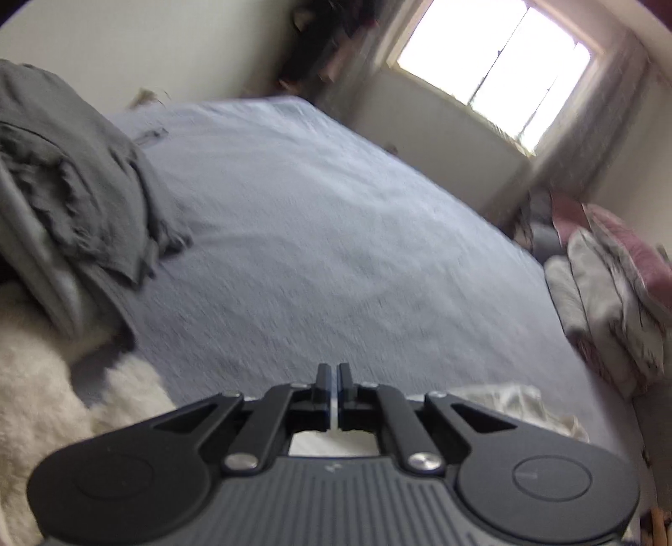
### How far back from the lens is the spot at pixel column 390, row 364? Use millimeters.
~389 mm

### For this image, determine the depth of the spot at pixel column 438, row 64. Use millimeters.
~1866 mm

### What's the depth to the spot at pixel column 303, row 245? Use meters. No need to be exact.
~0.49 m

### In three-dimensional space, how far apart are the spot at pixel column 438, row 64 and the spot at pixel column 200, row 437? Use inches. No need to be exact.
~107 in

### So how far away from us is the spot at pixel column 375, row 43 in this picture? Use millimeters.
~1694 mm

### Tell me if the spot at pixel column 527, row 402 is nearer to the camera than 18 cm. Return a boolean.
False

